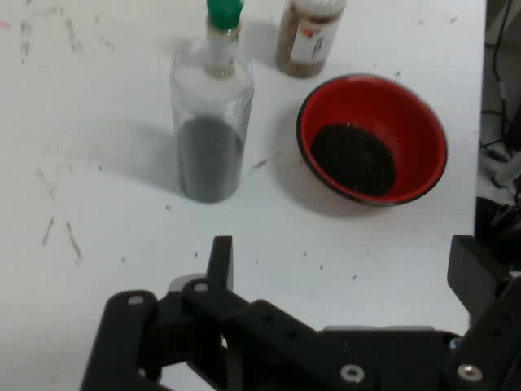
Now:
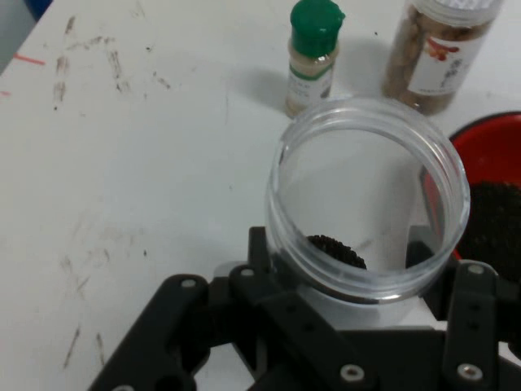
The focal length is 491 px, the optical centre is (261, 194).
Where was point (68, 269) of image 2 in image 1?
[41, 179]
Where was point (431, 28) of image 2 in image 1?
[303, 14]
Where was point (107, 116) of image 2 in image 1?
[65, 69]
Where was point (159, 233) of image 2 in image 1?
[110, 155]
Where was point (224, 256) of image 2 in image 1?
[159, 171]
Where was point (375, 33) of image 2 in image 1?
[271, 16]
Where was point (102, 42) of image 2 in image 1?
[58, 12]
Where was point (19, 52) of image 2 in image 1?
out of view
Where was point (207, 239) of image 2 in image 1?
[147, 159]
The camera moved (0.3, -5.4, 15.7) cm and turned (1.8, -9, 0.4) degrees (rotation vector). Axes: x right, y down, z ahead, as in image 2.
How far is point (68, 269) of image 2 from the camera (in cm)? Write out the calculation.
Match in image 1: (41, 179)
Lens distortion: small
With the camera's turn undone = (41, 179) rotated by (-1.8, 9, -0.4) degrees = (128, 196)
Shift in y = 196 − 269 = -73 px
Pixels from centre = 196 − 194 = 2 px
Depth = (focal length × move down − pixels from centre × move ahead) / shift = (491 × (-5.4) − 2 × 15.7) / (-73) = (-2651.4 − 31.4) / (-73) = -2682.8 / (-73) = 36.8 cm
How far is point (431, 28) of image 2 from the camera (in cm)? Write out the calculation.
Match in image 1: (303, 14)
Lens distortion: small
With the camera's turn undone = (303, 14) rotated by (-1.8, 9, -0.4) degrees = (380, 26)
Shift in x = 380 − 431 = -51 px
Pixels from centre = 380 − 261 = 119 px
Depth = (focal length × move right − pixels from centre × move ahead) / shift = (491 × 0.3 − 119 × 15.7) / (-51) = (147.3 − 1868.3) / (-51) = -1721 / (-51) = 33.7 cm
